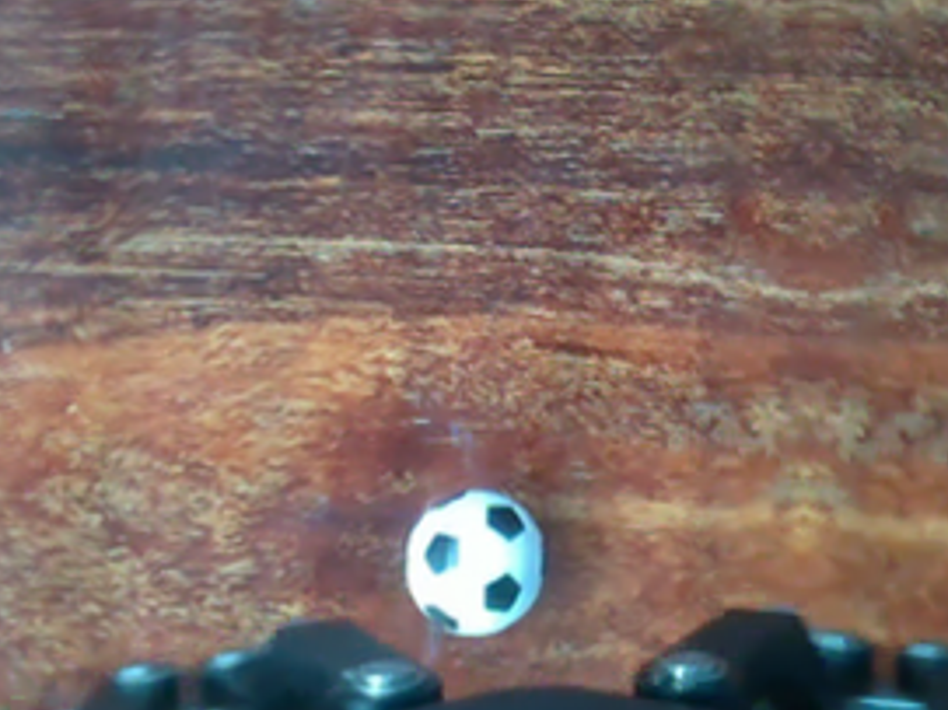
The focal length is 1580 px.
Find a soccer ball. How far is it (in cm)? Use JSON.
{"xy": [474, 540], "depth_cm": 39.3}
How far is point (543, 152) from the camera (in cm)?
42.7
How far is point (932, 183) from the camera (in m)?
0.430
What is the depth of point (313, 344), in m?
0.425
